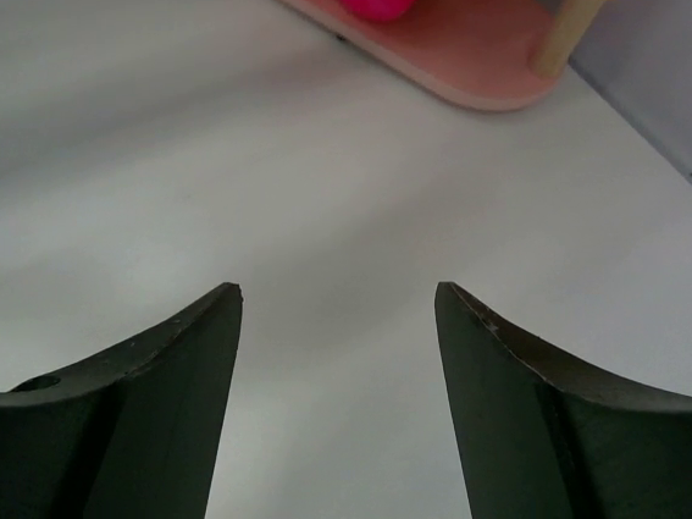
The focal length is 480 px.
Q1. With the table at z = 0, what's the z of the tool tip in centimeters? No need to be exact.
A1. I'd estimate 22 centimetres.

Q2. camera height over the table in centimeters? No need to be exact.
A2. It's 36 centimetres up.

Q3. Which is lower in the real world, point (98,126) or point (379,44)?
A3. It's point (98,126).

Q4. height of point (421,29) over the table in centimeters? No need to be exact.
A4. Its height is 3 centimetres.

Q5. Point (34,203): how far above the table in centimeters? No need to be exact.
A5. It's 0 centimetres up.

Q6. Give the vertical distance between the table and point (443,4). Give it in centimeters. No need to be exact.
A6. It's 3 centimetres up.

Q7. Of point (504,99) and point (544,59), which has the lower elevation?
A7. Point (504,99) is lower.

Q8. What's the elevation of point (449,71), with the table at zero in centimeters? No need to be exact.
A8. Its height is 3 centimetres.

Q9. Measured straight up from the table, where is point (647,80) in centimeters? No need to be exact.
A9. It's 2 centimetres up.

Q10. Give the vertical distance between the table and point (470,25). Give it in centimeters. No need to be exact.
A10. It's 3 centimetres up.

